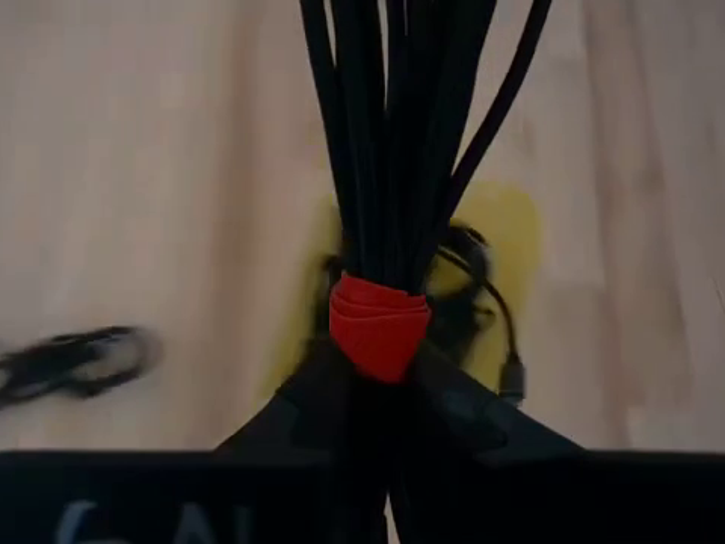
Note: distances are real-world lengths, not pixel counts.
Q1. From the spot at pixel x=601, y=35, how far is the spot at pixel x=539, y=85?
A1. About 75 mm

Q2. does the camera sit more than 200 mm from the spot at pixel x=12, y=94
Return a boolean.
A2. True

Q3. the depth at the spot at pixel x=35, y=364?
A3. About 316 mm

